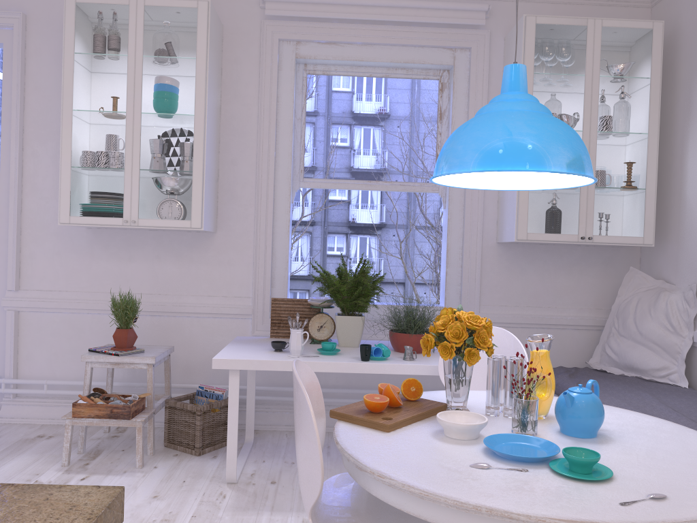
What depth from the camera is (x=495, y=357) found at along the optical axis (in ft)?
6.59

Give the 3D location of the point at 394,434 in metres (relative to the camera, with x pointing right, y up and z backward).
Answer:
(0.13, -0.49, -1.73)

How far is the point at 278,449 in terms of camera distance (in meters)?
3.46

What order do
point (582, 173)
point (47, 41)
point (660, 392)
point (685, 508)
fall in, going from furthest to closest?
point (47, 41)
point (660, 392)
point (582, 173)
point (685, 508)

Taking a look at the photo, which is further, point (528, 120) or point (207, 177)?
point (207, 177)

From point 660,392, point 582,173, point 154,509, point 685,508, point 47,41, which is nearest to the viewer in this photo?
point 685,508

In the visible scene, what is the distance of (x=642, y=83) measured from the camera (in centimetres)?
350

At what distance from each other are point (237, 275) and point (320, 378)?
0.85 metres

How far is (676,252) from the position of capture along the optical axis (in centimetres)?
351

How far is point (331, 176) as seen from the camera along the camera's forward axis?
13.1 feet

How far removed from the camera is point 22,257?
3.81m

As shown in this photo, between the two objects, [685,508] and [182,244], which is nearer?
[685,508]

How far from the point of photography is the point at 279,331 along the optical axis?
3.55 meters

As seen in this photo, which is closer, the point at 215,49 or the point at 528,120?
the point at 528,120

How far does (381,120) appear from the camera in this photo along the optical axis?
400 centimetres

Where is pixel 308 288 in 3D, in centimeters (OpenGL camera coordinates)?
(-48, -32, -721)

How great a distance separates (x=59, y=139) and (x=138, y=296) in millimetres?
1103

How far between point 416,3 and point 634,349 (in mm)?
2438

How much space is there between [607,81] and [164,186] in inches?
103

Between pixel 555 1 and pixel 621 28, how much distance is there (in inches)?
21.7

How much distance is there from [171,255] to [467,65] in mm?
2261

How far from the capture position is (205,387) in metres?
3.56

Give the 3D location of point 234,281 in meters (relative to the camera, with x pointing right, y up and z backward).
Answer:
(-0.73, -0.13, -3.85)
